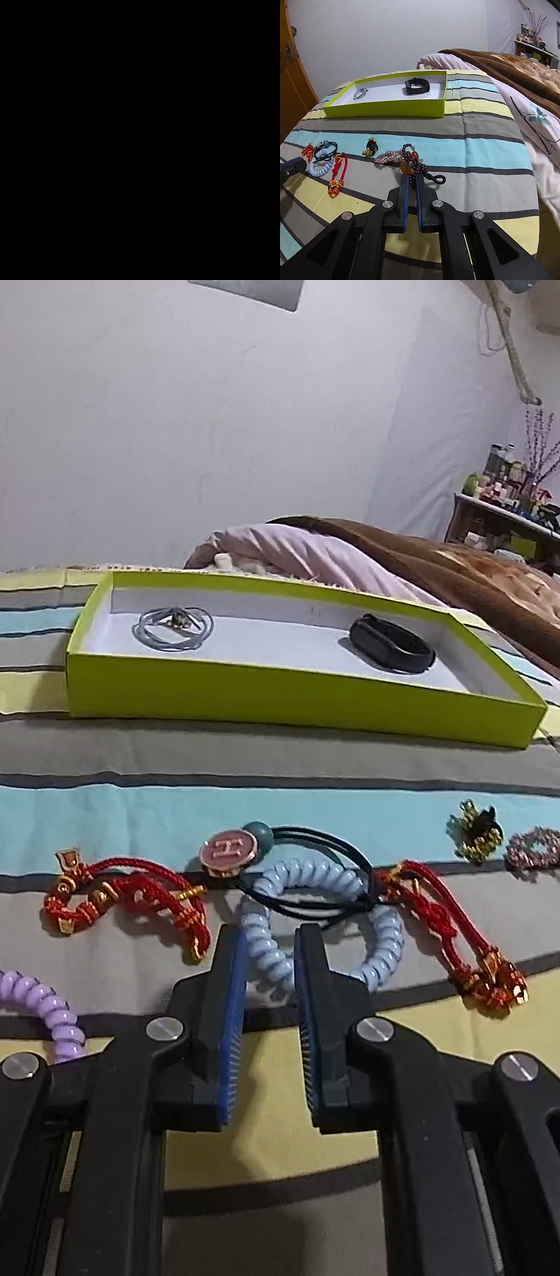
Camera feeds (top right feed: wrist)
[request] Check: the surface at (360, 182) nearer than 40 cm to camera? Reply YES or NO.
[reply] YES
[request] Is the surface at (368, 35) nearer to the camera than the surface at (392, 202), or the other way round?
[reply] the surface at (392, 202)
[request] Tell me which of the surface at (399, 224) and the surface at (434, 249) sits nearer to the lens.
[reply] the surface at (399, 224)
